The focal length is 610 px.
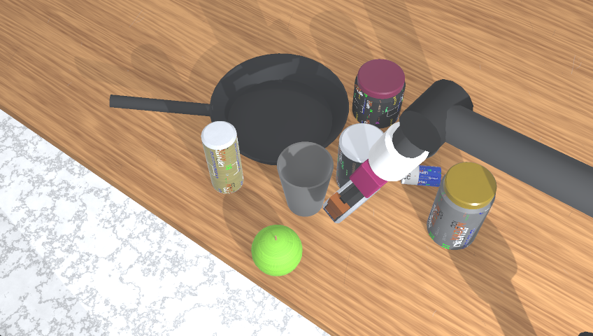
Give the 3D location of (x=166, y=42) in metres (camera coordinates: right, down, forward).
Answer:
(-0.254, -0.246, 1.198)

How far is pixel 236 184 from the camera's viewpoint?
99.0cm

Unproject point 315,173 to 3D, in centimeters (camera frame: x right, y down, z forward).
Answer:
(3.1, 1.0, 97.9)

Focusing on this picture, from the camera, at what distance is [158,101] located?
103.8 centimetres

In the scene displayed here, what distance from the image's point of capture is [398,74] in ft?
3.343

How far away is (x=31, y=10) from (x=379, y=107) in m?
0.753

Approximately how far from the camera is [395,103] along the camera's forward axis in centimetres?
102.5

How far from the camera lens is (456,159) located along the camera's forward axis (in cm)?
104.0

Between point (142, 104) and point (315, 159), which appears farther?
point (142, 104)

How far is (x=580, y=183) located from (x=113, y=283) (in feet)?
5.417

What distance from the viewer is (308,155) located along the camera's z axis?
3.125 feet

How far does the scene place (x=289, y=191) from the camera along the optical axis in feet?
2.993

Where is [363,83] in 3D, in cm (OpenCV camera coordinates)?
(11.0, -13.9, 100.9)

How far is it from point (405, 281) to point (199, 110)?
1.459ft

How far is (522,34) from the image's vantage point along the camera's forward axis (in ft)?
3.936

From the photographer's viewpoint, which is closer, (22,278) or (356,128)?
(356,128)

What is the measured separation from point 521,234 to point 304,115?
0.412 m

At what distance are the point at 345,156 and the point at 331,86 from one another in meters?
0.219

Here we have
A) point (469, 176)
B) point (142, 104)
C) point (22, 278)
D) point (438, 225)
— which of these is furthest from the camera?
point (22, 278)

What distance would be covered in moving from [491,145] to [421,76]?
590mm

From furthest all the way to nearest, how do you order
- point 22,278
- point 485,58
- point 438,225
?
point 22,278 → point 485,58 → point 438,225

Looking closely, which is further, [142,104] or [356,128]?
[142,104]

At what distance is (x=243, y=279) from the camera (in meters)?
1.919
